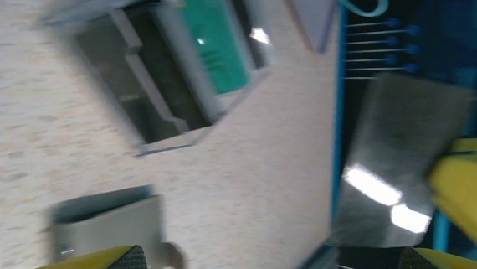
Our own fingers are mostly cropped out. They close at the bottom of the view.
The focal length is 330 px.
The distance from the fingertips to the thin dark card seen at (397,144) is 85mm.
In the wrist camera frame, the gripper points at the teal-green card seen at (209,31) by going up.
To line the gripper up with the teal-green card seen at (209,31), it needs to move 45mm to the left.
